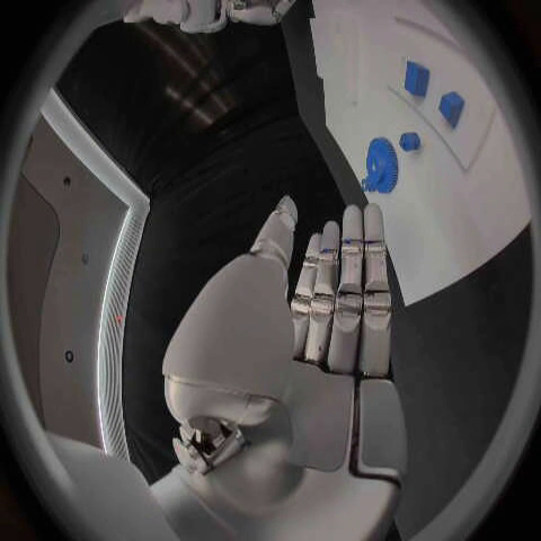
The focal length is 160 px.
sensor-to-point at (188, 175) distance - 1.149 m
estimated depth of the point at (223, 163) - 1.038 m
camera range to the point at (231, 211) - 0.917 m
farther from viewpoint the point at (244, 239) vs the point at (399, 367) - the point at (244, 239)
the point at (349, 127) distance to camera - 0.211 m
